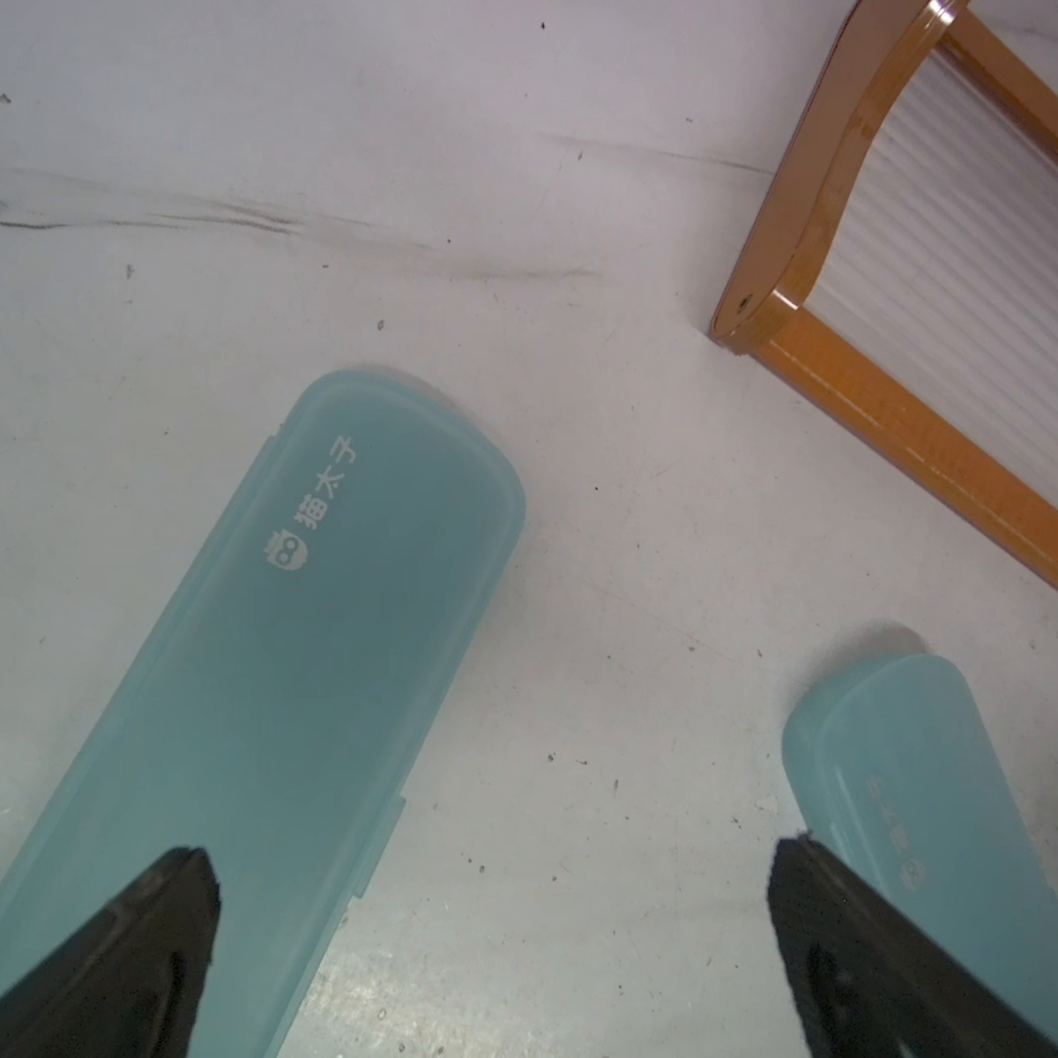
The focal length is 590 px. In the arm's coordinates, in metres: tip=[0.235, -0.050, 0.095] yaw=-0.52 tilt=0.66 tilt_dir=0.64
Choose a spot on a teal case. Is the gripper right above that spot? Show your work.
Teal case: pixel (255, 740)
Going straight down, the gripper lands at: (397, 768)
Error right in the image ≈ -0.035 m
Error up in the image ≈ 0.009 m
Image right, in the arm's axes = (cos(yaw), sin(yaw)) = (cos(-0.52), sin(-0.52)) = (0.868, -0.497)
Image up, in the arm's axes = (-sin(yaw), cos(yaw)) = (0.497, 0.868)
Move = error right × image right + error up × image up = -0.035 × (0.868, -0.497) + 0.009 × (0.497, 0.868) = (-0.026, 0.025) m
Goal = tip + move = (0.235, -0.050) + (-0.026, 0.025) = (0.209, -0.025) m
Length of the move = √((-0.026)² + 0.025²) = 0.036 m
Lined up (within 0.02 m)? 0.036 ≥ 0.02, so no
